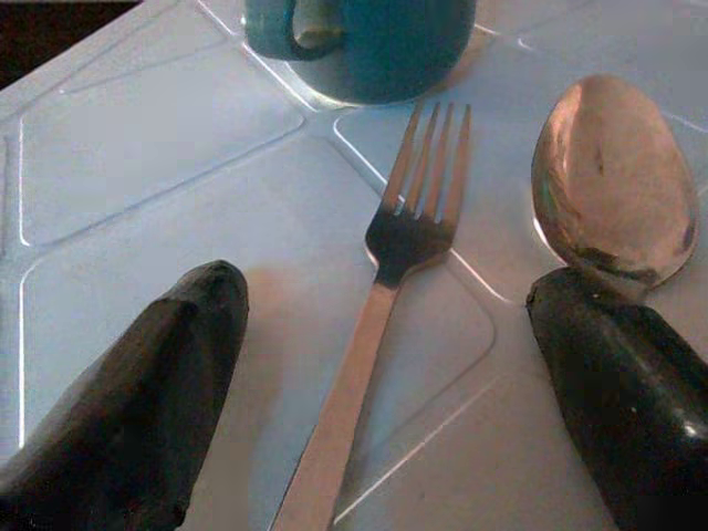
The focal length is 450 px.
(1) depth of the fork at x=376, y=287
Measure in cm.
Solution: 11 cm.
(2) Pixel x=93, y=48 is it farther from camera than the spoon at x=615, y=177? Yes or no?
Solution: Yes.
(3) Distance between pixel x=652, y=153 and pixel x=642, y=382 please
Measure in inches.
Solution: 3 in.
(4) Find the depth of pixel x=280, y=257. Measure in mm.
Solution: 118 mm.
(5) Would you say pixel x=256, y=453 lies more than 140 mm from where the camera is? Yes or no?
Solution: No.
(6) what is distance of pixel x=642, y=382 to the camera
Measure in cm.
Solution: 6 cm.
